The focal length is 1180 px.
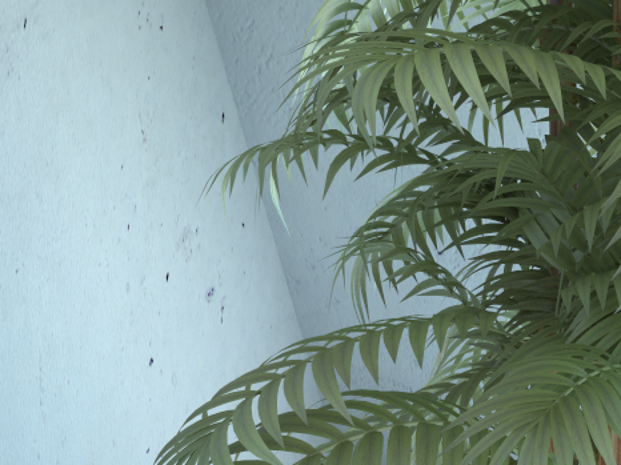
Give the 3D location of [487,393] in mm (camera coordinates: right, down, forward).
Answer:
(128, 116, 854)

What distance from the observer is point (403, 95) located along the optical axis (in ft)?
2.50

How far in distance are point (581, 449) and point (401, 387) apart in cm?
213

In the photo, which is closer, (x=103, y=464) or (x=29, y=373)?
(x=29, y=373)

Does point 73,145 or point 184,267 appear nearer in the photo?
point 73,145

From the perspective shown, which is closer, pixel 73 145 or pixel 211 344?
pixel 73 145

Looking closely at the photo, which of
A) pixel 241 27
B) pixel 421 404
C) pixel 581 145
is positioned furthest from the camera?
pixel 241 27

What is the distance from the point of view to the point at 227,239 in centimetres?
256

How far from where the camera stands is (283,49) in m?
2.40

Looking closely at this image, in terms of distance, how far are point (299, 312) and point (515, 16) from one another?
1836 millimetres

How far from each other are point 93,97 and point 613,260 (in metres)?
1.26

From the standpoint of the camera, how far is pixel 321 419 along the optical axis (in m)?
0.94

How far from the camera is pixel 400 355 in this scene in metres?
2.84

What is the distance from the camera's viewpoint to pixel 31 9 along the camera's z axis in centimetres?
193

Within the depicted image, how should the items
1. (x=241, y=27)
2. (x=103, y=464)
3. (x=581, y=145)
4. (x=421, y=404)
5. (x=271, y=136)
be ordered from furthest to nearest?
(x=271, y=136) > (x=241, y=27) > (x=103, y=464) > (x=581, y=145) > (x=421, y=404)

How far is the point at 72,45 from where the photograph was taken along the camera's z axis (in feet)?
6.66

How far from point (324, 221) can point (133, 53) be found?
2.17ft

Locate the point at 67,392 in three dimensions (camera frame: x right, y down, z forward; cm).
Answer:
(-42, 27, 210)

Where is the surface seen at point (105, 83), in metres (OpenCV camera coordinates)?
(-0.36, -0.27, 2.12)

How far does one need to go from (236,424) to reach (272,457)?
0.04 metres

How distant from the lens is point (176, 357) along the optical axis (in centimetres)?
241

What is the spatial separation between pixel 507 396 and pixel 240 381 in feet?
0.71

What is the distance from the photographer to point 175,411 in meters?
2.42
